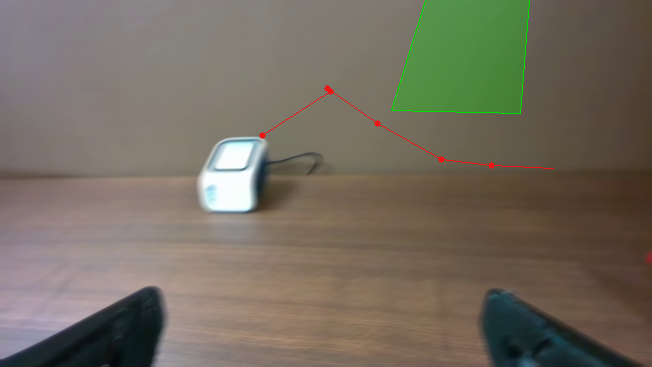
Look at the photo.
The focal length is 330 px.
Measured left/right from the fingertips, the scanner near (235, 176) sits 138 millimetres to the left.
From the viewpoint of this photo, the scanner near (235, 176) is 515 millimetres away.
